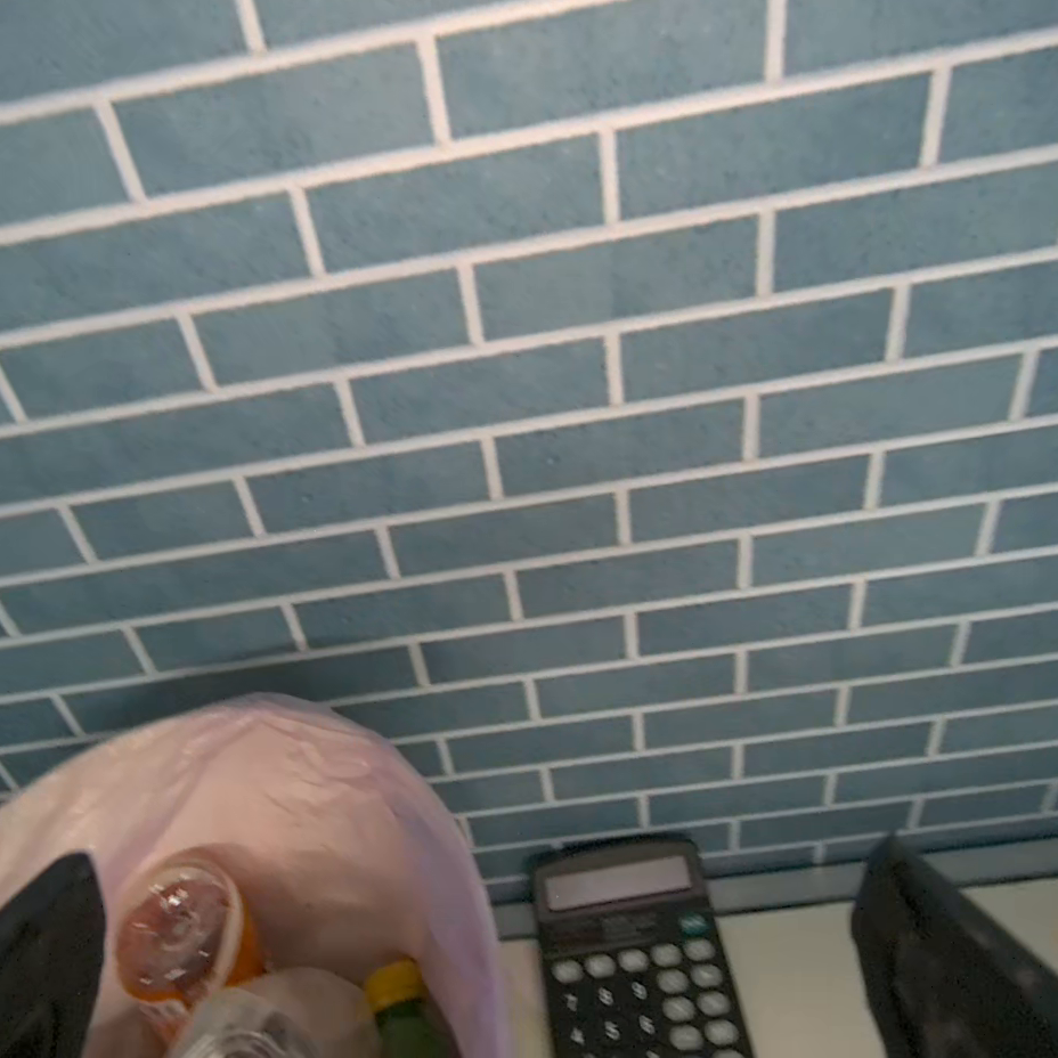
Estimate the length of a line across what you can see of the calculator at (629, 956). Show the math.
Actual span ≈ 11.7 cm
Endpoints: (543, 969), (720, 943)
Span in pixels = sqrt((720 - 543)^2 + (969 - 943)^2) = 179 px
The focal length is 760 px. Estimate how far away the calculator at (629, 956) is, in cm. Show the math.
Depth = focal length * actual span / span in pixels = 760 * 11.7 / 179 = 49.7 cm
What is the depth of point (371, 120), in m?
0.296
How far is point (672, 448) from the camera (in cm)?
37.8
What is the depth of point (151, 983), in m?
0.358
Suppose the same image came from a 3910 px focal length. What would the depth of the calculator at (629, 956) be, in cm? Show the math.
Depth = focal length * actual span / span in pixels = 3910 * 11.7 / 179 = 255.6 cm
